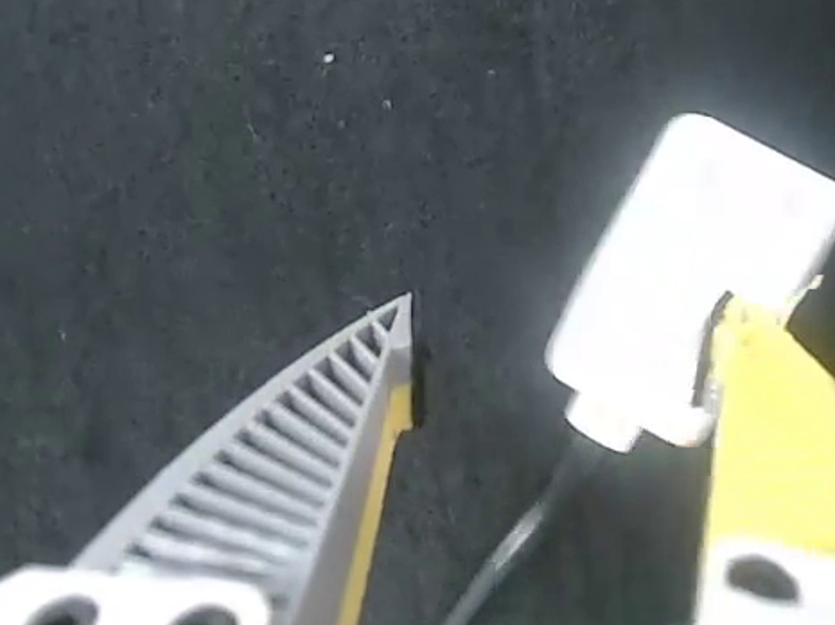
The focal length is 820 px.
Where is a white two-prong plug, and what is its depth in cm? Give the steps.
Location: (695, 261)
Edges: (603, 447), (772, 150)
Size in pixels = sqrt((772 - 603)**2 + (447 - 150)**2) = 342 px
Real size ~ 5.1 cm
Distance from the camera = focal length * real size / size in pixels = 820 * 5.1 / 342 = 12.2 cm
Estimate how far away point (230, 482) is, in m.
0.088
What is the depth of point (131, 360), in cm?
15.3
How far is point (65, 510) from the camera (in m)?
0.156
